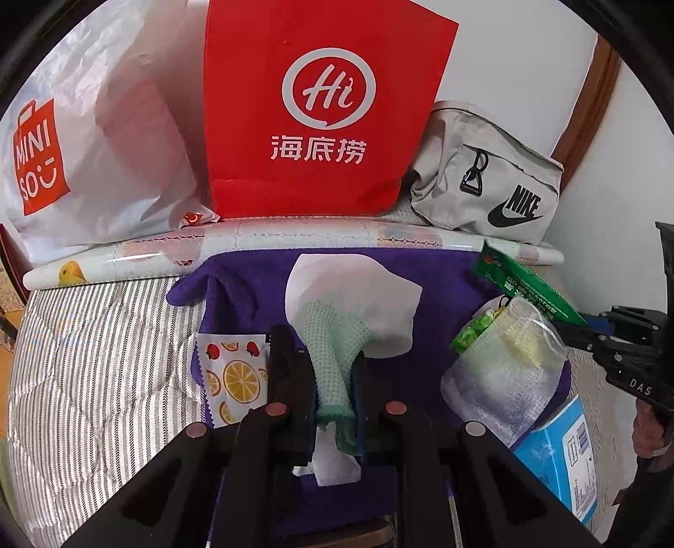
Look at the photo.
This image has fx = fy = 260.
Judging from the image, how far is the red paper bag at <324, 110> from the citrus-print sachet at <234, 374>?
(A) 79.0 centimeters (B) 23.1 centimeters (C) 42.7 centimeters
B
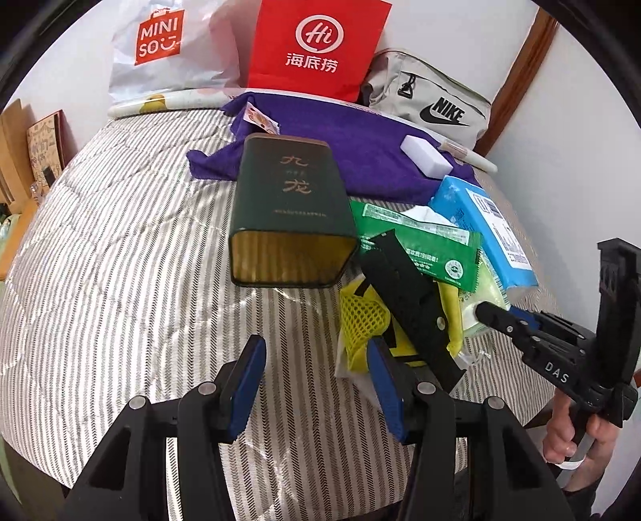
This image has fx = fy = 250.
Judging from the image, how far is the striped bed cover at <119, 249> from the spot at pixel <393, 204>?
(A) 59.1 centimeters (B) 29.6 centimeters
B
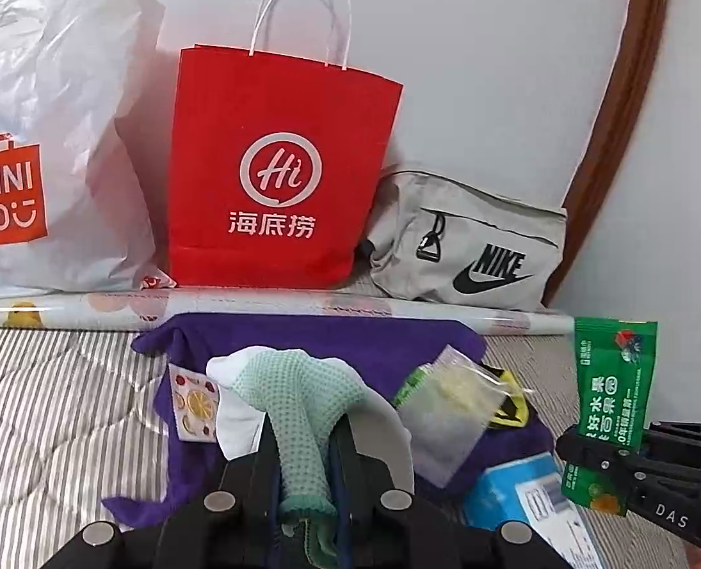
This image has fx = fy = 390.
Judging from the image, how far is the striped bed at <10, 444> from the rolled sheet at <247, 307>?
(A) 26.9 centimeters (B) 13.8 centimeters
A
